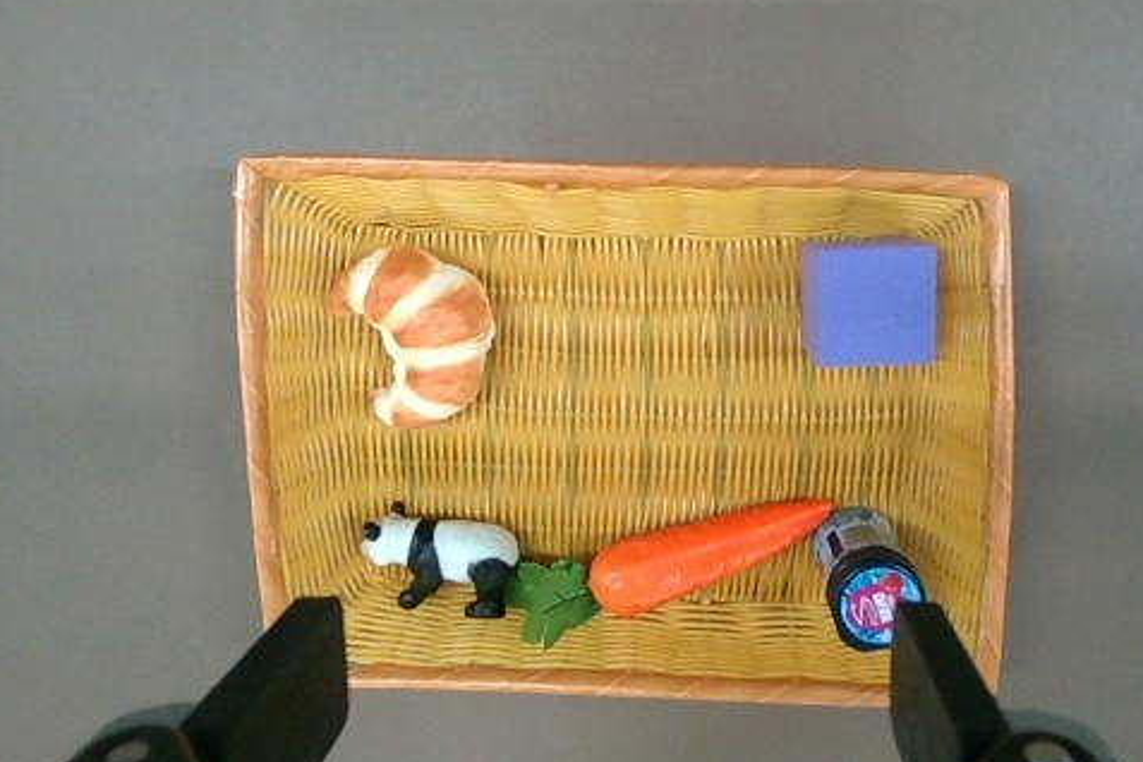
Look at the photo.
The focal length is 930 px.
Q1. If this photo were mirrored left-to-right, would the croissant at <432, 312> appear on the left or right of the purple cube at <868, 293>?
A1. right

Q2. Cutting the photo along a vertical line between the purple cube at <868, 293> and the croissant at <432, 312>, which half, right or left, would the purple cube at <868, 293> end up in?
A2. right

